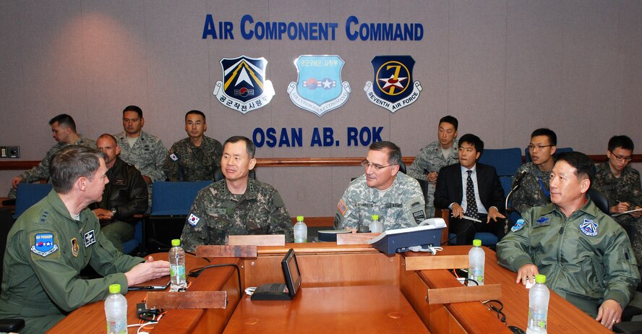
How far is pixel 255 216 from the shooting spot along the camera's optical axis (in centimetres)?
297

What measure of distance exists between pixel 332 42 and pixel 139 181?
9.77 feet

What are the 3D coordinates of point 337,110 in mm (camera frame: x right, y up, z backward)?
(212, 698, -6043)

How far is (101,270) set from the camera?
7.63ft

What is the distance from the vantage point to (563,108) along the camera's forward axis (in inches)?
248

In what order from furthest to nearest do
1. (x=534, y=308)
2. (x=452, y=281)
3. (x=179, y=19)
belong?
1. (x=179, y=19)
2. (x=452, y=281)
3. (x=534, y=308)

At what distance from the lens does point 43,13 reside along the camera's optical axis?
5664mm

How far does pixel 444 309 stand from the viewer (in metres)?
1.67

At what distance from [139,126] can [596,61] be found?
5695 millimetres

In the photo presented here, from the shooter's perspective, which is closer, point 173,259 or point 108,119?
point 173,259

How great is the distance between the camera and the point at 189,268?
2.27 meters

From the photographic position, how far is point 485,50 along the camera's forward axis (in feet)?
20.1

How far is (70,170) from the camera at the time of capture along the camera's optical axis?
6.93ft

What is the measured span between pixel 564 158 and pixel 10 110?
5983 millimetres

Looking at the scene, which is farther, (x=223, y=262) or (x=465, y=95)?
(x=465, y=95)

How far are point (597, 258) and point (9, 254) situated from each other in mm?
2547

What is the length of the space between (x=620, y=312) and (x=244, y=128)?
15.4 ft

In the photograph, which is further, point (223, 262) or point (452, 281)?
point (223, 262)

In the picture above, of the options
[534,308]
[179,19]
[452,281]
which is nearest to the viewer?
[534,308]

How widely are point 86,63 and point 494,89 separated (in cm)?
503

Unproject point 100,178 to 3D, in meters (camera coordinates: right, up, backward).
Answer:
(-1.00, -0.05, -2.19)

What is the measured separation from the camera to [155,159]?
538 cm

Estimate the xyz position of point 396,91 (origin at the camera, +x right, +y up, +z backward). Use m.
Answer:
(0.94, 0.94, -6.05)
